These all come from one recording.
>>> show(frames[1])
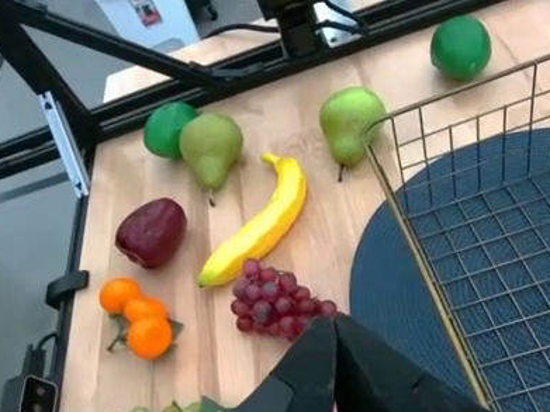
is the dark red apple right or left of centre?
Left

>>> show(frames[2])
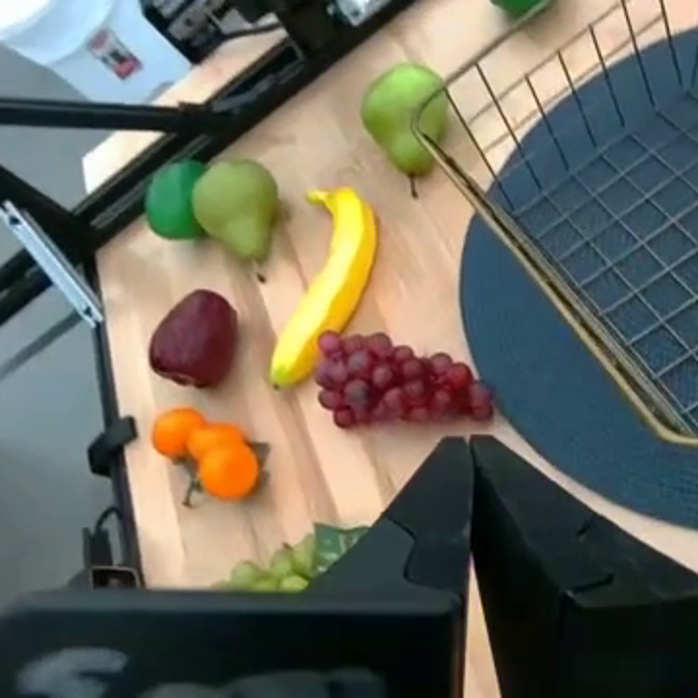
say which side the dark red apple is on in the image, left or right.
Left

